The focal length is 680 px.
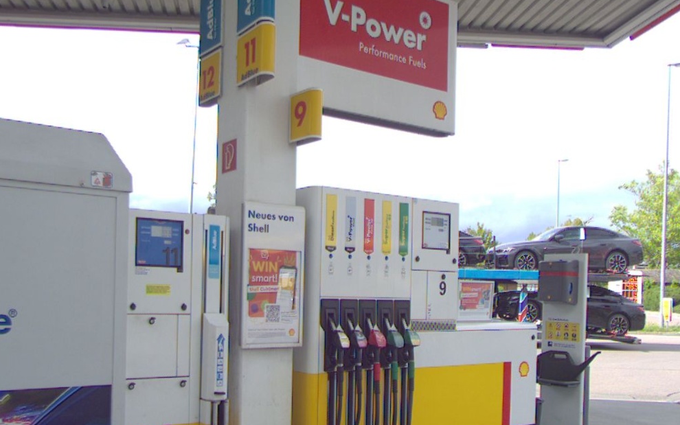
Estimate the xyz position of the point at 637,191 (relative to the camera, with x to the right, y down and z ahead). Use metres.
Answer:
(30.64, -1.87, 74.25)

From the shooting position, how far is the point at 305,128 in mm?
4243

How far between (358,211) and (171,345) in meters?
1.61

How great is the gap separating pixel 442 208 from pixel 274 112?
153 cm

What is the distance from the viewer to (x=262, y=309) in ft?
13.6

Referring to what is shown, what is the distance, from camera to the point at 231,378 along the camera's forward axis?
4083 millimetres

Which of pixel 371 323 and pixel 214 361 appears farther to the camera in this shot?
pixel 371 323

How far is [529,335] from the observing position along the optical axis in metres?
5.88

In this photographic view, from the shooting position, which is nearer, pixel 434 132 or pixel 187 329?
pixel 187 329

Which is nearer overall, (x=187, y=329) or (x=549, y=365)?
(x=187, y=329)

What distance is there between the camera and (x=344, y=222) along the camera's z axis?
4.58m

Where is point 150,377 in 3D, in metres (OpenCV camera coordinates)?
(-1.08, 0.90, 3.71)

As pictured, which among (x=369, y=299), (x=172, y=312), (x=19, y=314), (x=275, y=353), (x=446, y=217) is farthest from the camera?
(x=446, y=217)

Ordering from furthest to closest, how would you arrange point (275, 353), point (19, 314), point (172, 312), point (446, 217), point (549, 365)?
point (549, 365) → point (446, 217) → point (275, 353) → point (172, 312) → point (19, 314)

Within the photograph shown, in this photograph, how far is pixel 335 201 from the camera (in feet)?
15.1

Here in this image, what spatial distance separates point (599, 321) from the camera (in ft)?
70.7

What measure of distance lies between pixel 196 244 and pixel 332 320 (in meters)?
1.15

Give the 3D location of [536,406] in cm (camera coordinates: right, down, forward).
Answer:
(185, 177, 646)

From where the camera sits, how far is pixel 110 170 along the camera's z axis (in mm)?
3498

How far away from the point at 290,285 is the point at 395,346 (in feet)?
3.15

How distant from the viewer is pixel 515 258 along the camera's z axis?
70.3ft

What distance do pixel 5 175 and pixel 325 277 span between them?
2106 millimetres

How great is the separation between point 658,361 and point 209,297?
15.9 m
